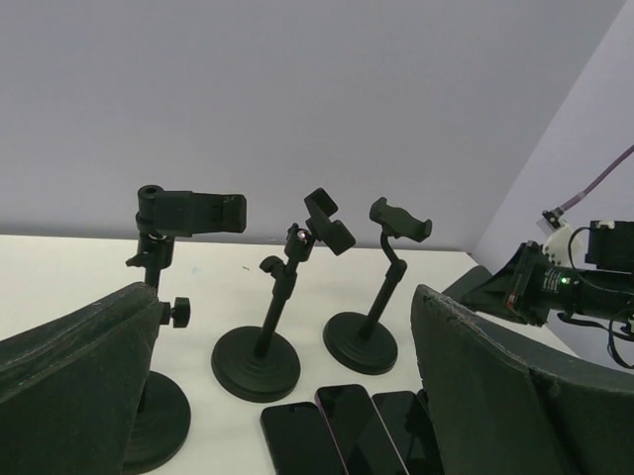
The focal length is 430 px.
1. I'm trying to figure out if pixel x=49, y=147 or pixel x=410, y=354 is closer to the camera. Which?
pixel x=49, y=147
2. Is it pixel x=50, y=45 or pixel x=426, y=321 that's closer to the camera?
pixel x=426, y=321
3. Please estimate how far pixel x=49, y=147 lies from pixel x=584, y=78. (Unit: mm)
947
